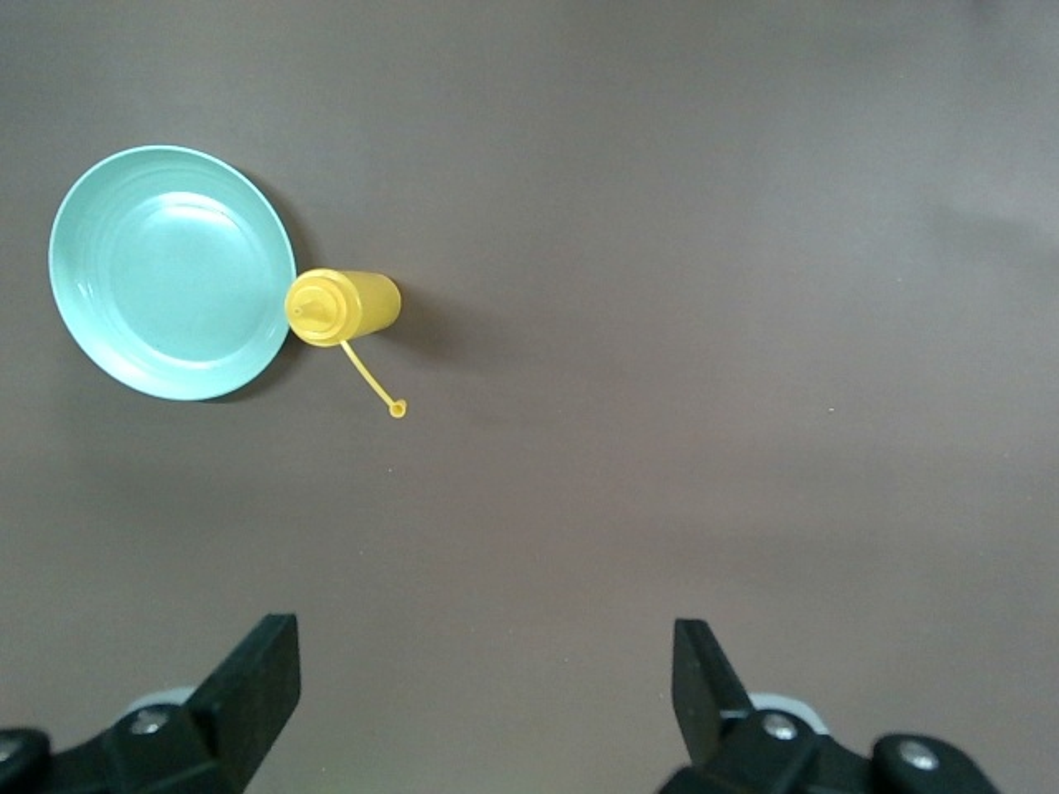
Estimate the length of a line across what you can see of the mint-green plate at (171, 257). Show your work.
Actual span ~ 19.8 cm
Edges: (152, 394), (188, 149)
Apparent span = sqrt((188 - 152)**2 + (394 - 149)**2) = 248 px
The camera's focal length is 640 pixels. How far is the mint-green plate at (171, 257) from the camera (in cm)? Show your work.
Depth = focal length * actual span / apparent span = 640 * 19.8 / 248 = 51.1 cm
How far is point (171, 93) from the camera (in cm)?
50.2
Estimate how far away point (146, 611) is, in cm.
58.9
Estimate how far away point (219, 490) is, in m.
0.565
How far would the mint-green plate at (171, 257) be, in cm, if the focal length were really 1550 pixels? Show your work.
Depth = focal length * actual span / apparent span = 1550 * 19.8 / 248 = 123.8 cm
